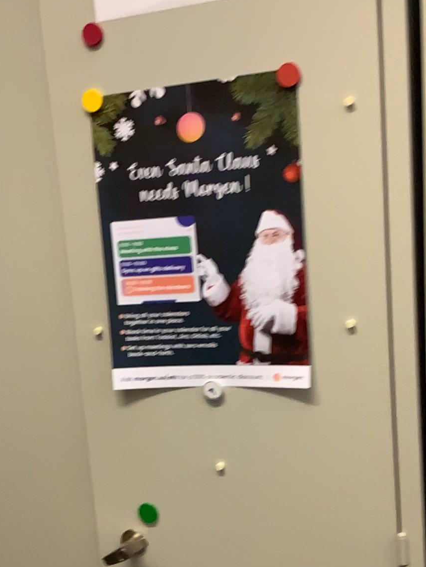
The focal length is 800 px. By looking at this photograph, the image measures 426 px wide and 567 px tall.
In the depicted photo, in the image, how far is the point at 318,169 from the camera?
106 centimetres

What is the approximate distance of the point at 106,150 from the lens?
114cm

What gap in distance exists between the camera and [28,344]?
4.06 feet

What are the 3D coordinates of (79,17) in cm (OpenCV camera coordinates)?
(-19, -37, 113)

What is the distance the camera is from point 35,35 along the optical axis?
1.16 meters

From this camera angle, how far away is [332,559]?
111 centimetres

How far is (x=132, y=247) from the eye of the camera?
3.75 ft

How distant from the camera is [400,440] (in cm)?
106

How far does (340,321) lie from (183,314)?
221 mm

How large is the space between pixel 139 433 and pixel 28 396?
203mm

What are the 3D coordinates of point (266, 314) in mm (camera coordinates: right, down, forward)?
(73, 43, 1096)

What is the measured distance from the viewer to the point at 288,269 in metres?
1.08

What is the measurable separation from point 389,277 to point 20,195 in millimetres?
560

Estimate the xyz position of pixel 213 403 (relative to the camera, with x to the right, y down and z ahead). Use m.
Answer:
(0.00, 0.17, 1.14)

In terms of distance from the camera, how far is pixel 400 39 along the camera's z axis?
1009 mm
